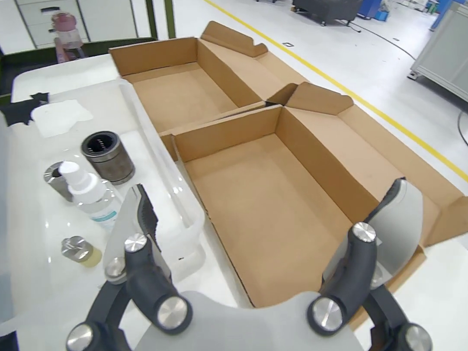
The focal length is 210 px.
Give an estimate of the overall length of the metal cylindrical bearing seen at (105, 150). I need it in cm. 8.3
